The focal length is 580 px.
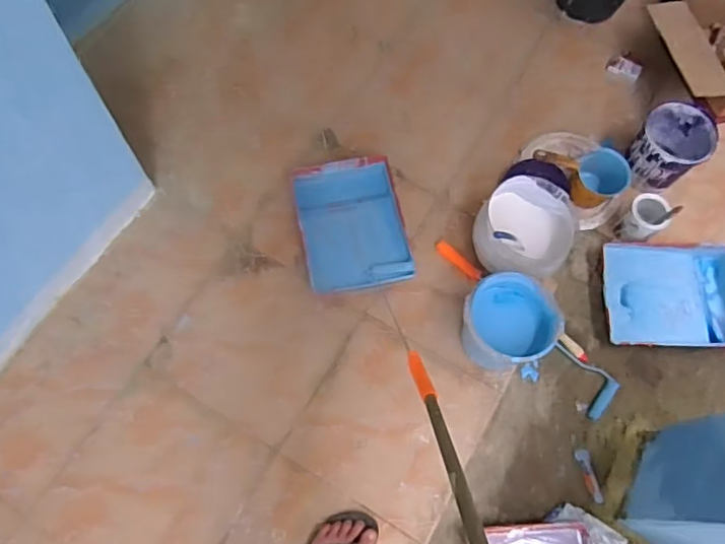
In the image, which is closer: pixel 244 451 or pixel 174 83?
pixel 244 451

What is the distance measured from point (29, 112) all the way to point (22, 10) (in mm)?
206

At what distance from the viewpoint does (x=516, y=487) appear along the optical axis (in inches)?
54.53

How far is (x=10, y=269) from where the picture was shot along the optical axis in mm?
1327

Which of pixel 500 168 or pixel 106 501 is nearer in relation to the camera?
pixel 106 501

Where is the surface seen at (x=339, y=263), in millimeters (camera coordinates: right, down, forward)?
(-61, -23, 1538)

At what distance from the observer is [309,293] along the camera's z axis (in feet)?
5.034

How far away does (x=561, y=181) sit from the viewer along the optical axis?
5.392 feet

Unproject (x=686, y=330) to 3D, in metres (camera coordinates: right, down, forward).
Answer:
(0.870, 0.157, 1.546)

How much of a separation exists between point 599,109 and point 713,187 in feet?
1.347

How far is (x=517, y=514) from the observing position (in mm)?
1346

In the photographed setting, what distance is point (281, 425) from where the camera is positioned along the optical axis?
1.417 metres

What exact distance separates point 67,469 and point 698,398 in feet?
5.184

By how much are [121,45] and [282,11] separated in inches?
23.23

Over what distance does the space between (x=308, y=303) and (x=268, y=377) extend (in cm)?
21.3

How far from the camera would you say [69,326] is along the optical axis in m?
1.478

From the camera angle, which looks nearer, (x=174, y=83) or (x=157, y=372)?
(x=157, y=372)

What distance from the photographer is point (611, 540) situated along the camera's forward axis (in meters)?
1.329

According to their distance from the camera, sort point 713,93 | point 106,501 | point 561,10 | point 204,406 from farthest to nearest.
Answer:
point 561,10 → point 713,93 → point 204,406 → point 106,501

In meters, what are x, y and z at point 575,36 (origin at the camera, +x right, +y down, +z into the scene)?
(0.701, -0.778, 1.899)

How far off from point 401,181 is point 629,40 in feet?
3.003

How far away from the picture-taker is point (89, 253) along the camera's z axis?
150.9 cm

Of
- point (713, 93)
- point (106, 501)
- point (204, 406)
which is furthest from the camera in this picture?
point (713, 93)
